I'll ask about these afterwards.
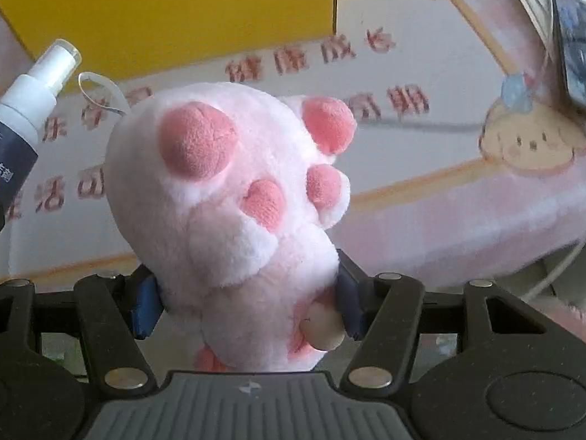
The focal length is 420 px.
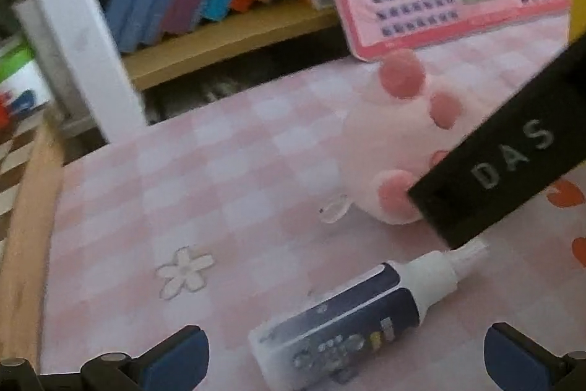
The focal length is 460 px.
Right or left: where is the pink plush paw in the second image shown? right
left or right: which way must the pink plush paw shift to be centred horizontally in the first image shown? right
